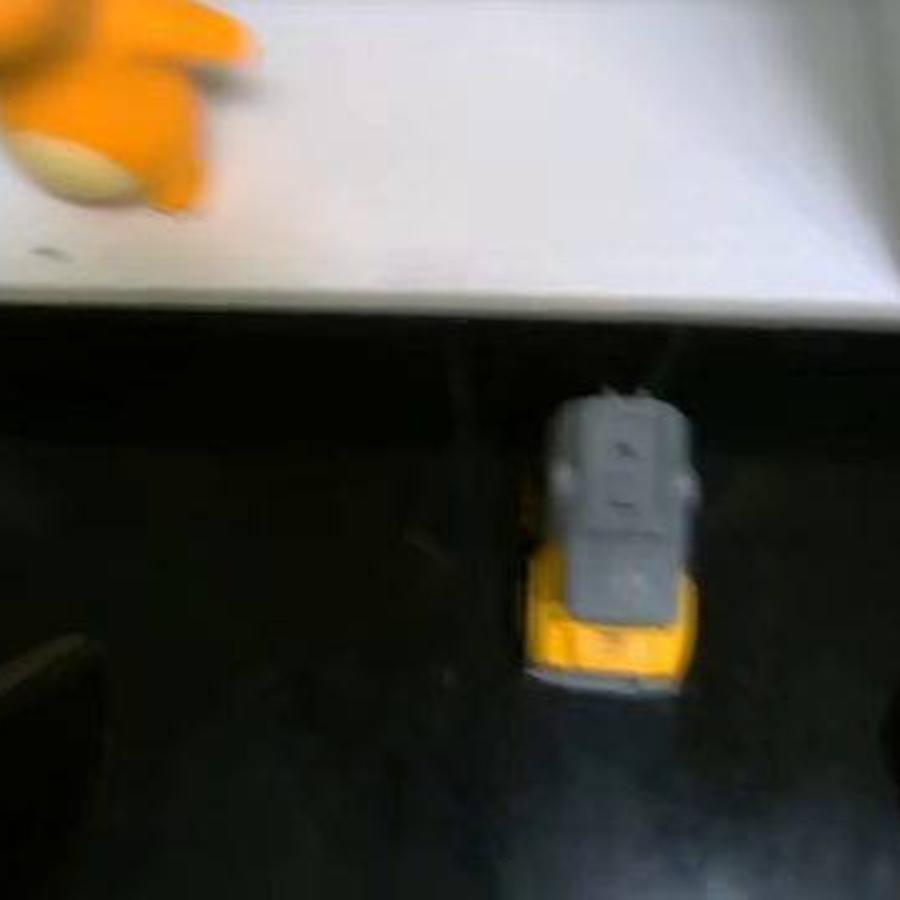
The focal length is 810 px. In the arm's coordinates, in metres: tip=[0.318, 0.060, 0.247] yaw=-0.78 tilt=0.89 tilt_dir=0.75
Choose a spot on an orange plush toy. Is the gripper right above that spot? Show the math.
Orange plush toy: pixel (76, 61)
Where the gripper would land: (450, 794)
Offset right in the image ≈ -0.114 m
Offset up in the image ≈ 0.183 m
Image right, in the arm's axes = (cos(yaw), sin(yaw)) = (cos(-0.78), sin(-0.78)) = (0.711, -0.703)
Image up, in the arm's axes = (-sin(yaw), cos(yaw)) = (0.703, 0.711)
Move = offset right × image right + offset up × image up = -0.114 × (0.711, -0.703) + 0.183 × (0.703, 0.711) = (0.048, 0.210) m
Goal = tip + move = (0.318, 0.060) + (0.048, 0.210) = (0.366, 0.270) m
Length of the move = √(0.048² + 0.210²) = 0.215 m
Lined up (within 0.02 m)? 0.215 ≥ 0.02, so no
